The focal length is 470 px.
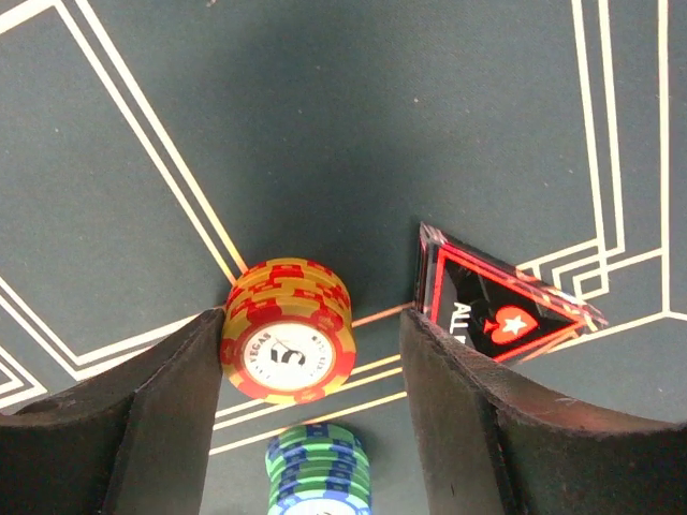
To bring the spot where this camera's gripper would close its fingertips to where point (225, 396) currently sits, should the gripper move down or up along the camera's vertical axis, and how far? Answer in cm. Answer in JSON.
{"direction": "down", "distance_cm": 2.3}

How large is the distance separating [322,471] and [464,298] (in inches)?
3.26

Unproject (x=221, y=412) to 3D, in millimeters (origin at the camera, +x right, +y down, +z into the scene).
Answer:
(-47, 59, 174)

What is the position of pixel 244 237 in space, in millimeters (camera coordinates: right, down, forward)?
(-29, -6, 136)

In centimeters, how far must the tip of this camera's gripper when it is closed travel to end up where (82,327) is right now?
7.6

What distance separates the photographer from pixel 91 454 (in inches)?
2.31

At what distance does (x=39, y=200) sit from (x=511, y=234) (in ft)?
0.446

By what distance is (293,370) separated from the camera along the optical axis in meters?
0.135

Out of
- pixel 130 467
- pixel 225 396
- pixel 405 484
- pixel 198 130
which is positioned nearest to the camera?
pixel 130 467

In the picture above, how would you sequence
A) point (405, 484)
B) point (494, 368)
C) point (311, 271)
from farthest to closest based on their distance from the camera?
point (405, 484)
point (311, 271)
point (494, 368)

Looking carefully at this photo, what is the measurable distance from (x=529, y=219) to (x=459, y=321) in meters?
0.038

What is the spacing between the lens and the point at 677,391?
0.186m

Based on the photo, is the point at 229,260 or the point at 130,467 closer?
the point at 130,467

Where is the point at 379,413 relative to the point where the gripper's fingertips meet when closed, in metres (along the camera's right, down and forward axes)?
(0.024, 0.032, 0.033)

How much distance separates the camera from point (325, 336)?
130 millimetres

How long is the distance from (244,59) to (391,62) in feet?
0.116

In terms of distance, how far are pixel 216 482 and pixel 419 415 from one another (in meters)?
0.118

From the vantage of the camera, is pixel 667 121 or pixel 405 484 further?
pixel 405 484

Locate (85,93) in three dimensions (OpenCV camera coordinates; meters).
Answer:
(-0.064, -0.040, 0.111)

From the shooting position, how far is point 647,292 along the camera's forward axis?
0.520 ft

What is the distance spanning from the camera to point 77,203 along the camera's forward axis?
0.125m

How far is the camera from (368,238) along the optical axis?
0.139 meters

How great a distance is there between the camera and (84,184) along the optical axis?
0.403ft

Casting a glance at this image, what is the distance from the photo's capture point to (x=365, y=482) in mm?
178

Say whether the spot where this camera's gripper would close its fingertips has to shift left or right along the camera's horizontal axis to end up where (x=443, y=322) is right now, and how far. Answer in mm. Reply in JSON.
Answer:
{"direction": "right", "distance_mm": 42}

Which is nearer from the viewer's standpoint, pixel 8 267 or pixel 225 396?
pixel 8 267
